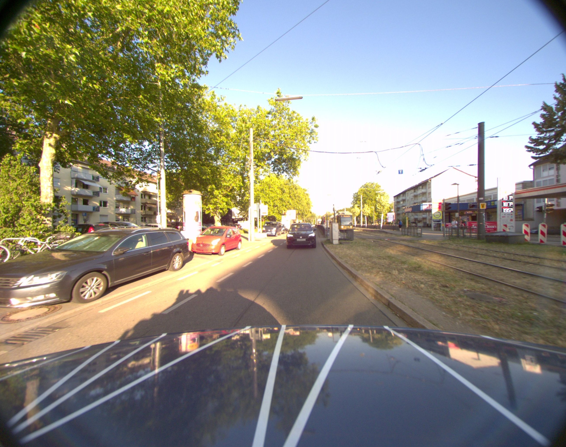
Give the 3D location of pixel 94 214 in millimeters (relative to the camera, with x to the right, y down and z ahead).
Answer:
(-35207, -2017, 36895)

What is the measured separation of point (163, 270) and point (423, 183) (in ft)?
269

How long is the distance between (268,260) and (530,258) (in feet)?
35.6

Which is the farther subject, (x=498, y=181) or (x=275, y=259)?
(x=498, y=181)

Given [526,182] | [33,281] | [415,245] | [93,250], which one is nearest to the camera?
[33,281]

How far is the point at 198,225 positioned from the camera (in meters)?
16.8

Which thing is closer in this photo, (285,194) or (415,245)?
(415,245)

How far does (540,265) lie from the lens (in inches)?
275

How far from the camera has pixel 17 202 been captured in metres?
8.09

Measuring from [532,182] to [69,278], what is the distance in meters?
57.3

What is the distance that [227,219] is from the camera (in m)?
61.8

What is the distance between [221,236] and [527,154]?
50.2 ft

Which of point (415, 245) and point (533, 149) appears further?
point (415, 245)

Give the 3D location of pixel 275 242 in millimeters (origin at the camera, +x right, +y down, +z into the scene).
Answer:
(-759, 1536, 18190)

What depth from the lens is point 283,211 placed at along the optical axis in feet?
171

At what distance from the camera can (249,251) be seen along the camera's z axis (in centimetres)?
1270

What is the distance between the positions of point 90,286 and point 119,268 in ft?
2.19

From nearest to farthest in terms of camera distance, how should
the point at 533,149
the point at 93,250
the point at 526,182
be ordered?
the point at 93,250 < the point at 533,149 < the point at 526,182

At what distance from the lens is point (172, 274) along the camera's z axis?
6.60 meters

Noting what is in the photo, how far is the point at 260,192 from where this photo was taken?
167 feet

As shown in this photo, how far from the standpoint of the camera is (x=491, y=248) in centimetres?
1117

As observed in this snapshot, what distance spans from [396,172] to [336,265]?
11604mm

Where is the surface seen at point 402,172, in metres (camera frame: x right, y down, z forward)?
(9.03, -4.00, 15.11)
